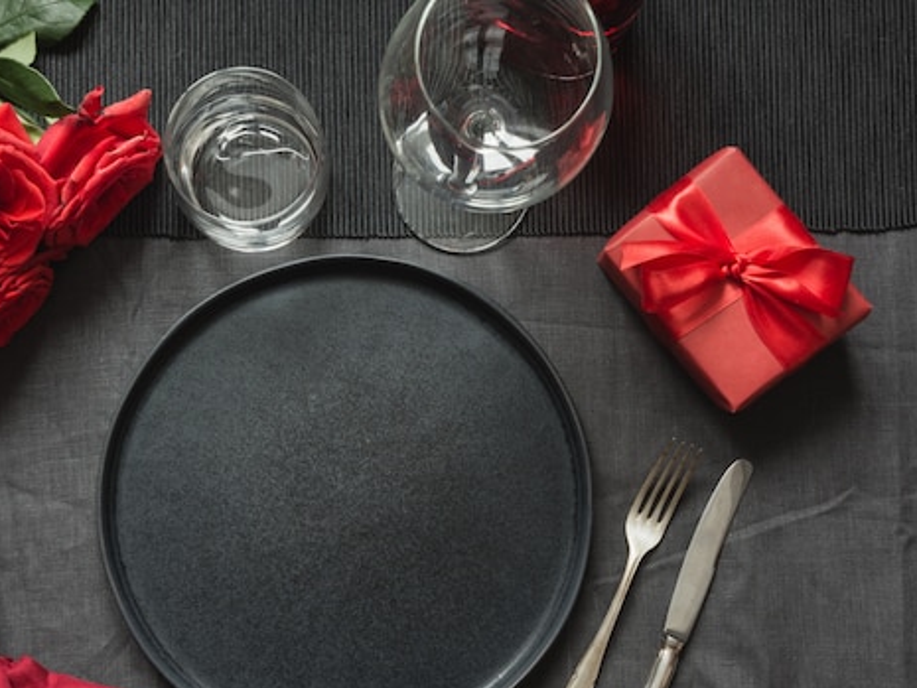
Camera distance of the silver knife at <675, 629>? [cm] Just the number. 91.1
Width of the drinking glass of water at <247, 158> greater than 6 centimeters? Yes.
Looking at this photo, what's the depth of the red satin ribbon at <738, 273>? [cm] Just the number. 89.2
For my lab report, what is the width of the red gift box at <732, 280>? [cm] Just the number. 9.5
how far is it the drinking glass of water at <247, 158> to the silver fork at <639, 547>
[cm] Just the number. 29.8
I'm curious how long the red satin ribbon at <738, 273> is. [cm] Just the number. 11.5
